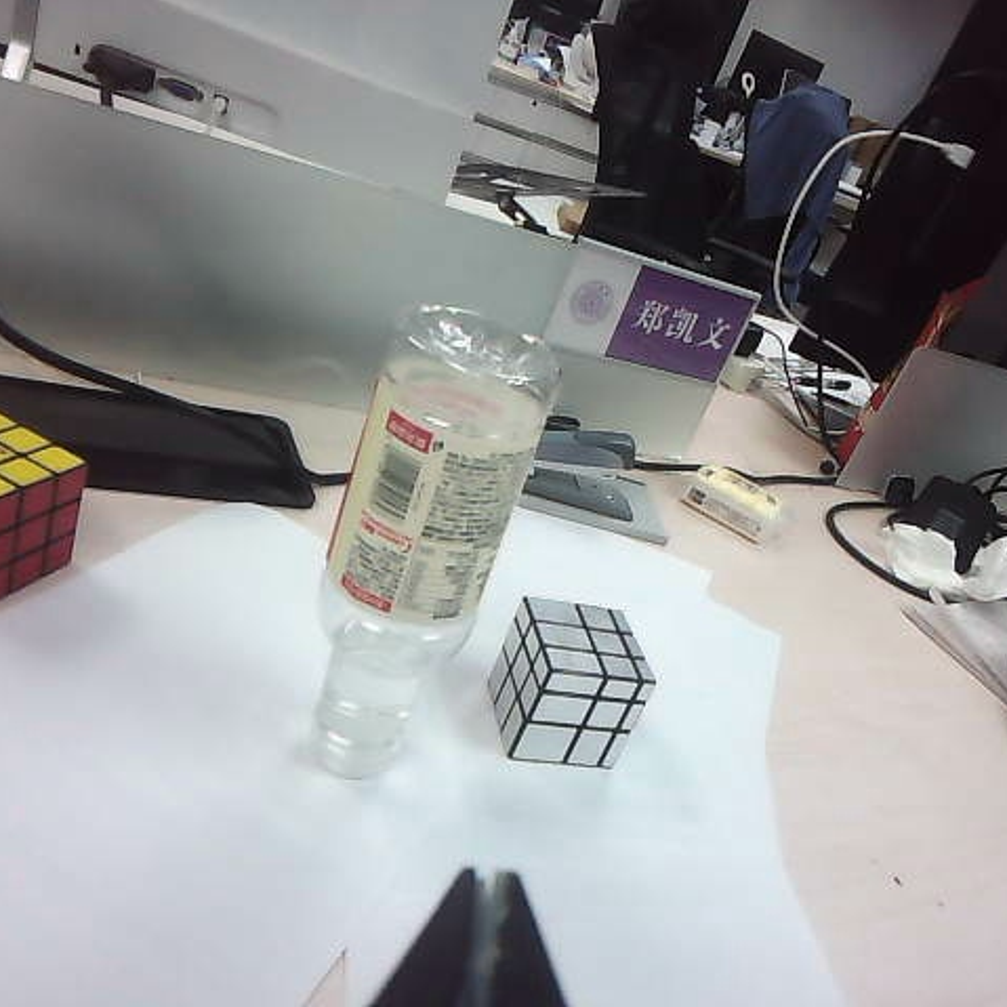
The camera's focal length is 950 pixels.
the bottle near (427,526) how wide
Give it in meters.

0.061m, roughly.

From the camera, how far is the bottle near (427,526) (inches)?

That's 13.4in.

